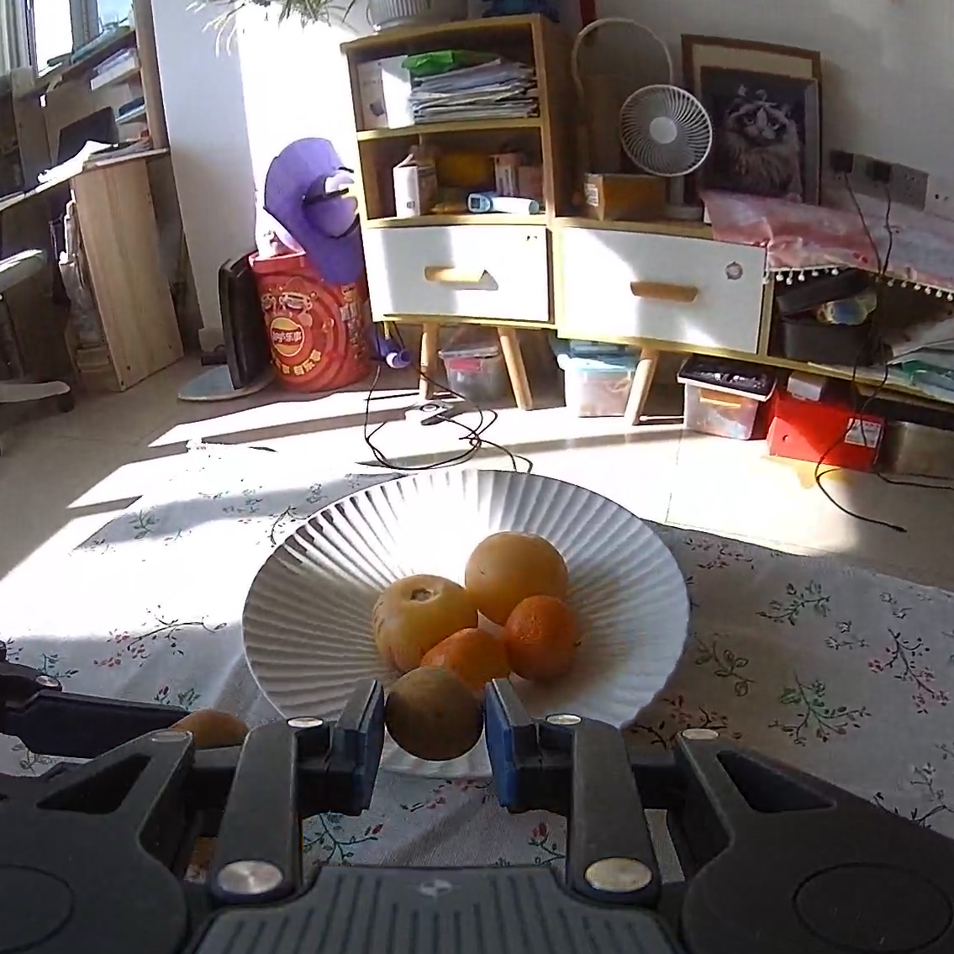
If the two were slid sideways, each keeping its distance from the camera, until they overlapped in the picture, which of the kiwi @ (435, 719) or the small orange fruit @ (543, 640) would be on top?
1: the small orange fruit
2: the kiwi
2
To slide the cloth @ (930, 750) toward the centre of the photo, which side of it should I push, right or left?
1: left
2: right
2
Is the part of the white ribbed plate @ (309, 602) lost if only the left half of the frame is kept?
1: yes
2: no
2
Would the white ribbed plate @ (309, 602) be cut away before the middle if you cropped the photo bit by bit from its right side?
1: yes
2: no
2
